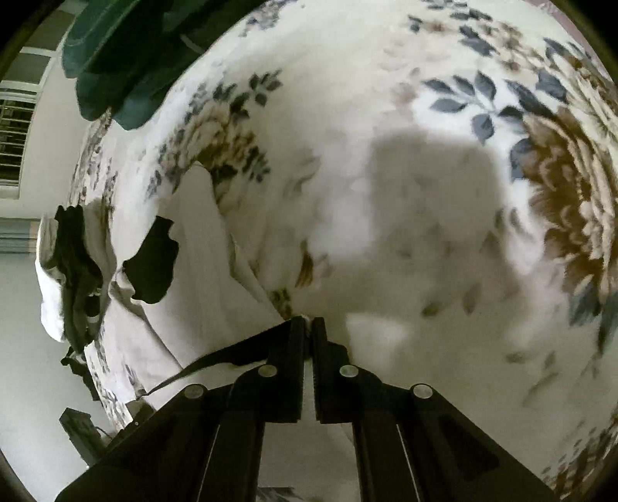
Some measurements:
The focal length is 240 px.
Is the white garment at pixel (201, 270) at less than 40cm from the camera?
Yes
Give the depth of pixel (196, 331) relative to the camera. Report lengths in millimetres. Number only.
244
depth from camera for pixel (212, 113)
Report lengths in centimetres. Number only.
25.1
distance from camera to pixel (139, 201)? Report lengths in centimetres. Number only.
32.9
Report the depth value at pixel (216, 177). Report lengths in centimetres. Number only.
24.2
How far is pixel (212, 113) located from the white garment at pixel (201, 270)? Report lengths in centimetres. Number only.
20.6
